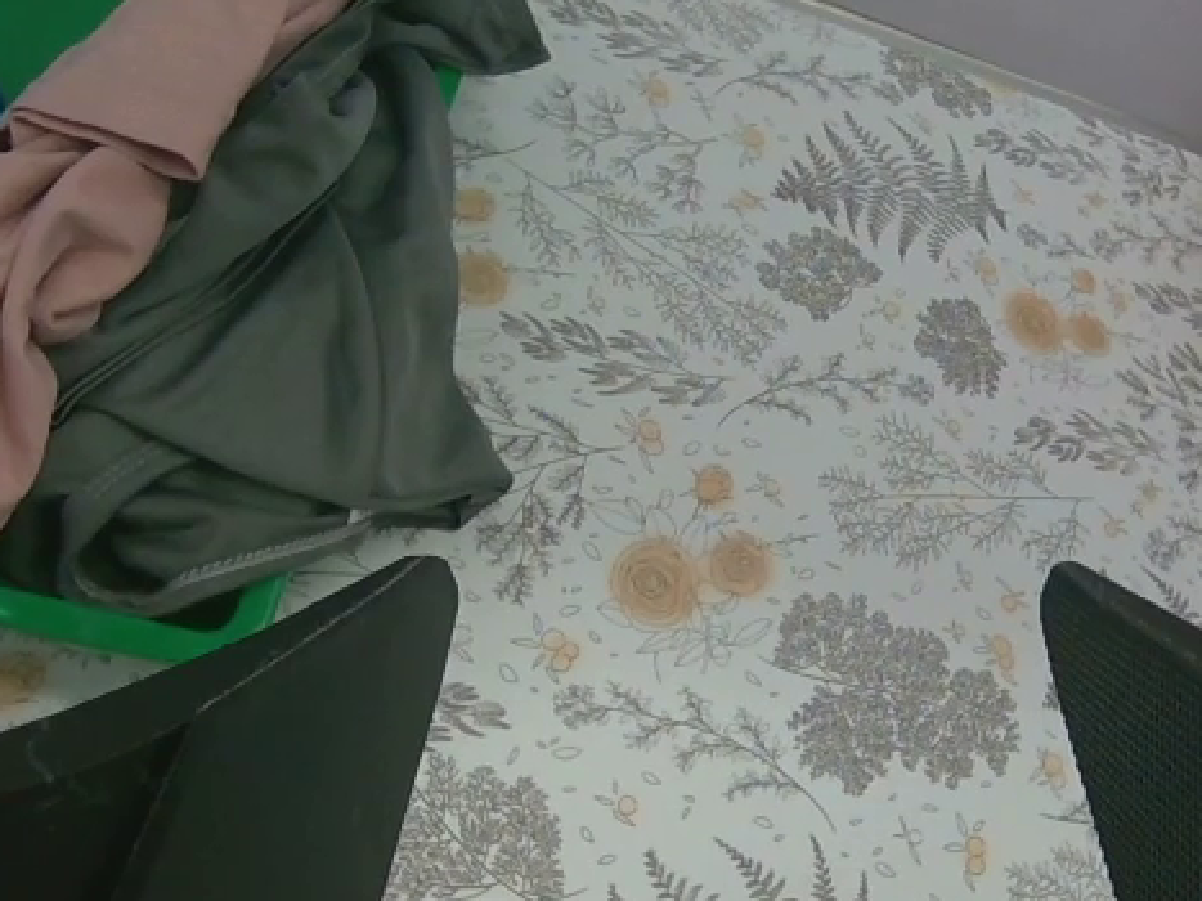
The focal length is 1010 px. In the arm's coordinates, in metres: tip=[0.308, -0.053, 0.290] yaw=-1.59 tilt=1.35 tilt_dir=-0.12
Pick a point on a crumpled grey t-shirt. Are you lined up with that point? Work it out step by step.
Crumpled grey t-shirt: at (284, 323)
Where the gripper would land if it went straight down: (450, 798)
Gap right in the image: about -0.086 m
Gap up in the image: about 0.138 m
Image right, in the arm's axes = (cos(yaw), sin(yaw)) = (cos(-1.59), sin(-1.59)) = (-0.019, -1.000)
Image up, in the arm's axes = (-sin(yaw), cos(yaw)) = (1.000, -0.019)
Move = gap right * image right + gap up * image up = -0.086 * (-0.019, -1.000) + 0.138 * (1.000, -0.019) = (0.140, 0.083) m
New position = tip + move = (0.308, -0.053) + (0.140, 0.083) = (0.448, 0.030) m
Distance to move = sqrt(0.140^2 + 0.083^2) = 0.163 m
Lined up (within 0.02 m)? 0.163 >= 0.02, so no
